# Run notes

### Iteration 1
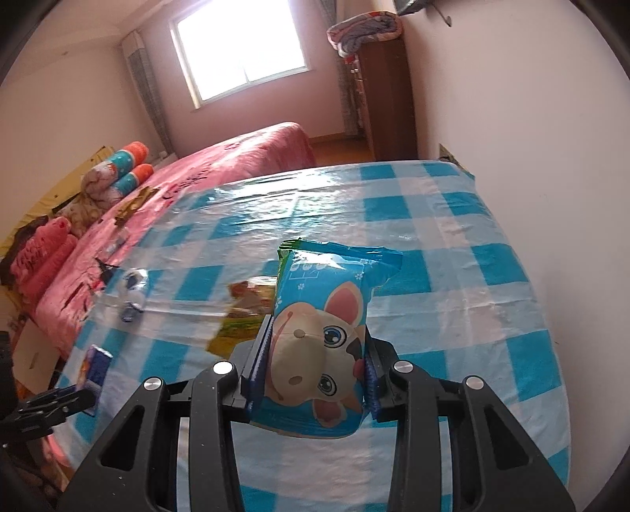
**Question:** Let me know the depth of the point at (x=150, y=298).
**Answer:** 0.266 metres.


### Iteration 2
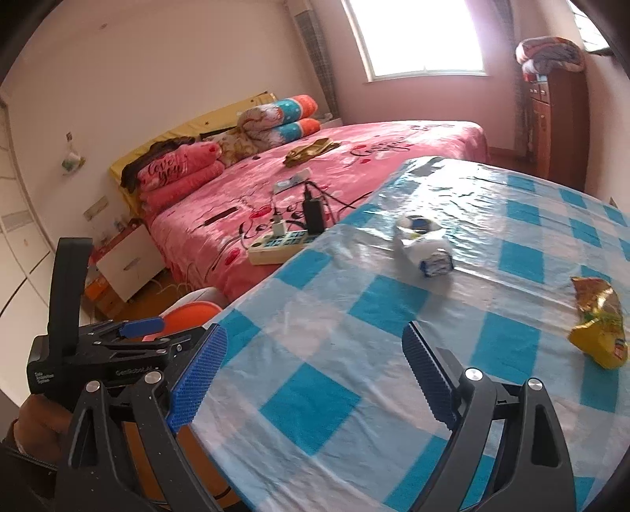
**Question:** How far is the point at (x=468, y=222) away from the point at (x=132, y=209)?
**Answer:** 2.133 metres.

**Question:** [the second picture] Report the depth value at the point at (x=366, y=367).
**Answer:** 0.164 metres.

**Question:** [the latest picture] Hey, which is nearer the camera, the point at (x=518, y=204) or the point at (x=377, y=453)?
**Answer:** The point at (x=377, y=453).

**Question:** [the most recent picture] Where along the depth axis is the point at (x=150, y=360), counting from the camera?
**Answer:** 0.119 metres.

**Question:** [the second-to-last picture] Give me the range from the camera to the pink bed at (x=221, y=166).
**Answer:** 0.973 metres.

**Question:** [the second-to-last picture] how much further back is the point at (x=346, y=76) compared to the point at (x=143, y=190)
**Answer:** 0.776 metres.

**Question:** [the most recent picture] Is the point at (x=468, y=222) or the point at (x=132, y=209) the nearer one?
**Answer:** The point at (x=468, y=222).

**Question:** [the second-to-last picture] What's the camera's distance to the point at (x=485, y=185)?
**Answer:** 0.615 metres.

